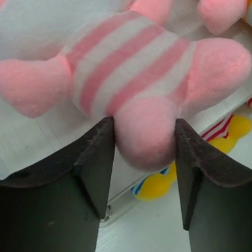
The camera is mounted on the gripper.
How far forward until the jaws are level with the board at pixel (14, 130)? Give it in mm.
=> roughly 19 mm
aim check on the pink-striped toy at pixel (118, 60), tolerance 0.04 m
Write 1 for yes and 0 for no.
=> 1
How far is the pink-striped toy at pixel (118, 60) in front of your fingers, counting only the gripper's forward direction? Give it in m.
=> roughly 0.026 m
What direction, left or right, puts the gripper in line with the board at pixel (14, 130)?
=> left
